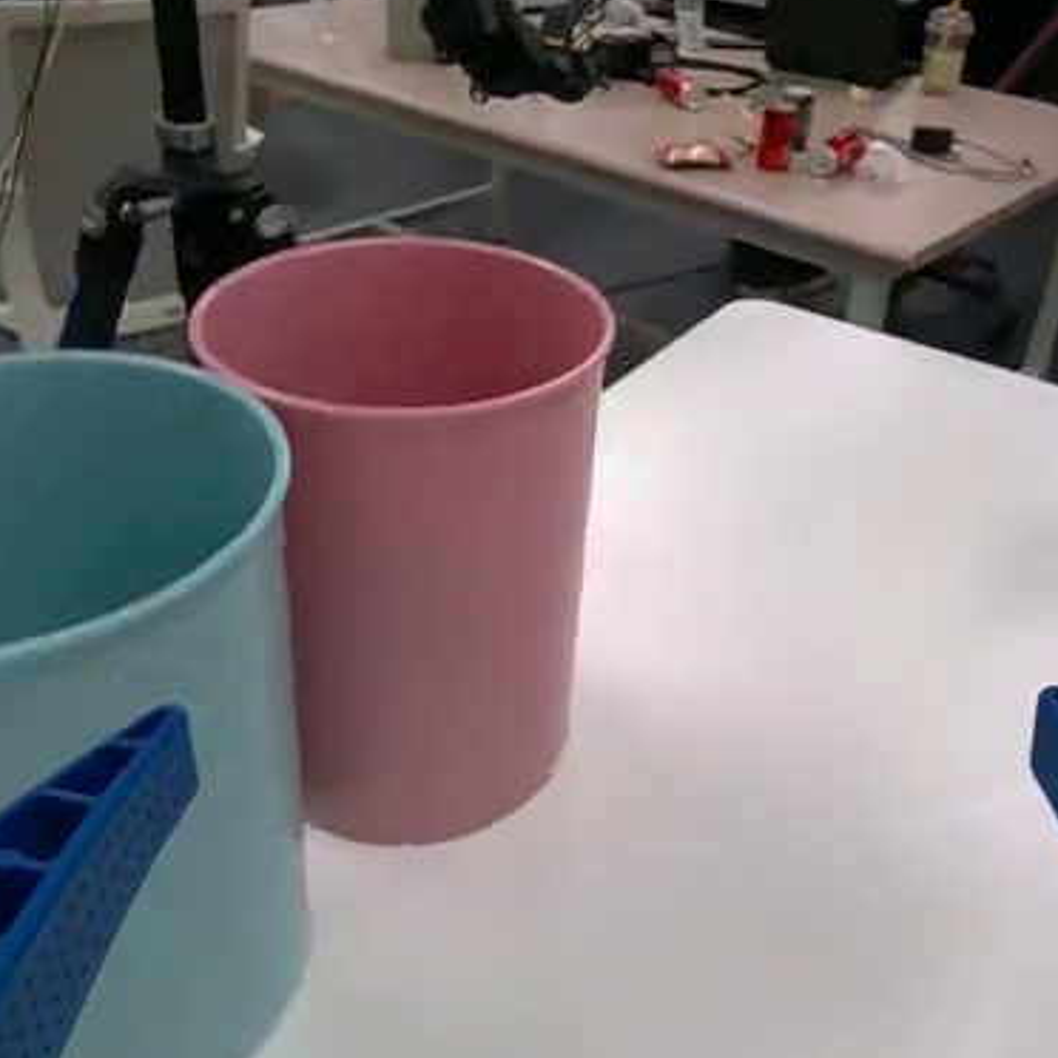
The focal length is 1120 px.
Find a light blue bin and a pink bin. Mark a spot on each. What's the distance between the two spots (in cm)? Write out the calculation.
Light blue bin: pixel (89, 544), depth ≈ 41.6 cm
Pink bin: pixel (442, 439), depth ≈ 38.3 cm
Difference in the image plane ≈ 14.4 cm
Depth difference = 41.6 − 38.3 = 3.3 cm
Straight-line distance = √(difference in the image plane² + depth difference²) = √(14.4² + 3.3²) = 14.8 cm
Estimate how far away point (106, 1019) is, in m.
0.34
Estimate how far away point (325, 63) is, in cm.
219.0
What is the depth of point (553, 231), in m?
3.59
